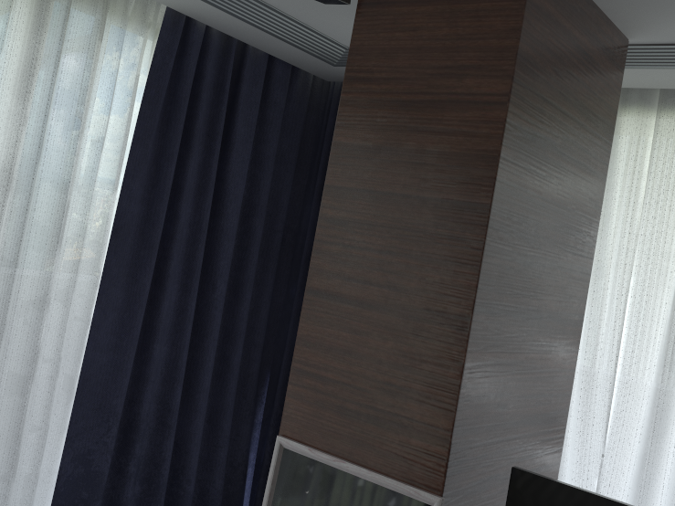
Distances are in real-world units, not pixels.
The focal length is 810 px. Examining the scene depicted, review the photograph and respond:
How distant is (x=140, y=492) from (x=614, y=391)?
1.98m

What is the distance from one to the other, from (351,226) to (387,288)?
0.20 meters

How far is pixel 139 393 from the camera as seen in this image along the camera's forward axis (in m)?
3.36

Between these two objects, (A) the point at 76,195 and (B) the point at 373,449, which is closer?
(B) the point at 373,449

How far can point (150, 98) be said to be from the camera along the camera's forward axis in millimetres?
3146

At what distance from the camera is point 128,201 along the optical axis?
10.3 feet

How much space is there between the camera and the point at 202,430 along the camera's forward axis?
364cm

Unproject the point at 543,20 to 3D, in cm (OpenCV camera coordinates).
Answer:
(52, -59, 203)

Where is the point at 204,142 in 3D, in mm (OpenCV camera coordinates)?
(-577, -476, 3440)

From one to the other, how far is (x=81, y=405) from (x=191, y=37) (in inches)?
60.4

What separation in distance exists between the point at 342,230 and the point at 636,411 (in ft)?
5.42

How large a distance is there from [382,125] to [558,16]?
54 cm

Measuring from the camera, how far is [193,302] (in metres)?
3.47

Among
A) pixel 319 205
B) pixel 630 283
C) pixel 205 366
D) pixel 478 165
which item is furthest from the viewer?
pixel 319 205

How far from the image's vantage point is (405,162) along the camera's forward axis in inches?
82.0

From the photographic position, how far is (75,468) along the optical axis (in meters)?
3.15

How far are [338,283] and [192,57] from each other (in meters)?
1.53

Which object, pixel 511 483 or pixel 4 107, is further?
pixel 4 107

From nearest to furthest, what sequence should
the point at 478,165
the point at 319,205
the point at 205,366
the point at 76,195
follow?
the point at 478,165 → the point at 76,195 → the point at 205,366 → the point at 319,205

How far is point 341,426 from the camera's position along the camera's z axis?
2114 millimetres

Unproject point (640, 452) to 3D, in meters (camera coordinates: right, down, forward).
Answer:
(1.13, 0.74, 3.16)

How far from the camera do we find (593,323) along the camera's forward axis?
3272 millimetres

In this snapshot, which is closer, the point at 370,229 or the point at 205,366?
the point at 370,229
